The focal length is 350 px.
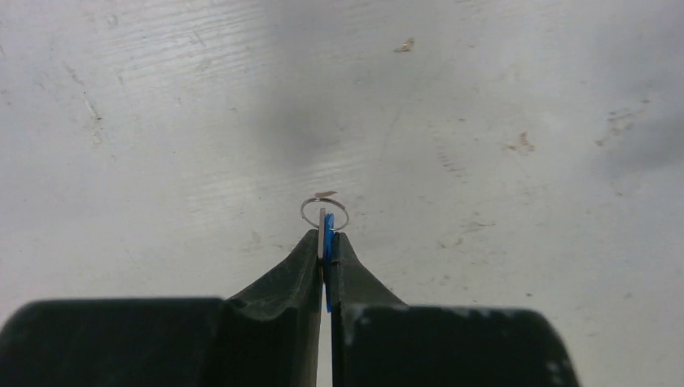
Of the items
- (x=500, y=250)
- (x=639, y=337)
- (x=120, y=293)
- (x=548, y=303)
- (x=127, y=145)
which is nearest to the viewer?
(x=127, y=145)

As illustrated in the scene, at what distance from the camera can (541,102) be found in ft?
0.683

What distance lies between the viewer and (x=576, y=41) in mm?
196

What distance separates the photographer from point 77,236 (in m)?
0.200

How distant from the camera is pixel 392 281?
0.811 ft

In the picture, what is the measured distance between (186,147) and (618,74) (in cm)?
25.2

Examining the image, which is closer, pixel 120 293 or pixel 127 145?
pixel 127 145

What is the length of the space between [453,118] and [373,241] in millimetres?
91

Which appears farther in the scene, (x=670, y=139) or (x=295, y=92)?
(x=670, y=139)

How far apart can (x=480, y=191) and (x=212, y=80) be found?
0.563 feet

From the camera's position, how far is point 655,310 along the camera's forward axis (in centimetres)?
30.4

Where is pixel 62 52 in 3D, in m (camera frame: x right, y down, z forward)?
(-0.130, -0.066, 0.163)

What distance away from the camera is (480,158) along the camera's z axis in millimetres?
218

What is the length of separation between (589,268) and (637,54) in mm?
156

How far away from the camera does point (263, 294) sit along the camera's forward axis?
7.9 cm

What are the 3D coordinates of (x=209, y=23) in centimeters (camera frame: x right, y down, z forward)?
(-6.3, -8.1, 16.7)

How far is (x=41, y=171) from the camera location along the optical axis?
18.3 centimetres
